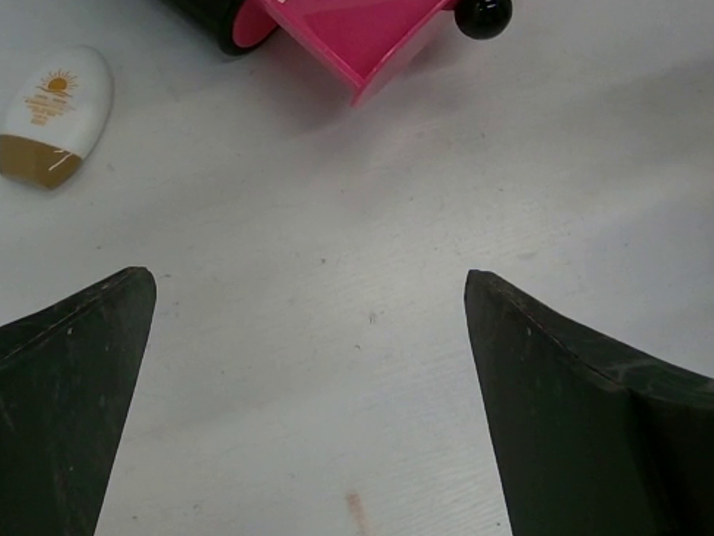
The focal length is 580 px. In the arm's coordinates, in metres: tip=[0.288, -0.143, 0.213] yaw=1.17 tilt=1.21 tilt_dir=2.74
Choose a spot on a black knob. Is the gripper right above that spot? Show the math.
Black knob: at (485, 12)
Spot straight below the gripper: (313, 355)
Gap right in the image ≈ 0.089 m
Gap up in the image ≈ 0.167 m
Image right, in the arm's axes = (cos(yaw), sin(yaw)) = (cos(1.17), sin(1.17)) = (0.390, 0.921)
Image up, in the arm's axes = (-sin(yaw), cos(yaw)) = (-0.921, 0.390)
Move = gap right × image right + gap up × image up = 0.089 × (0.390, 0.921) + 0.167 × (-0.921, 0.390) = (-0.119, 0.147) m
Goal = tip + move = (0.288, -0.143) + (-0.119, 0.147) = (0.169, 0.004) m
Distance to move = √((-0.119)² + 0.147²) = 0.189 m
Lined up (within 0.02 m)? 0.189 ≥ 0.02, so no
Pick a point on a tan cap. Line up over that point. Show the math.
Tan cap: at (40, 161)
Spot straight below the gripper: (313, 355)
Gap right in the image ≈ -0.169 m
Gap up in the image ≈ 0.111 m
Image right, in the arm's axes = (cos(yaw), sin(yaw)) = (cos(1.17), sin(1.17)) = (0.390, 0.921)
Image up, in the arm's axes = (-sin(yaw), cos(yaw)) = (-0.921, 0.390)
Move = gap right × image right + gap up × image up = -0.169 × (0.390, 0.921) + 0.111 × (-0.921, 0.390) = (-0.168, -0.112) m
Goal = tip + move = (0.288, -0.143) + (-0.168, -0.112) = (0.120, -0.255) m
Distance to move = √((-0.168)² + (-0.112)²) = 0.202 m
Lined up before the move (within 0.02 m)? 0.202 ≥ 0.02, so no
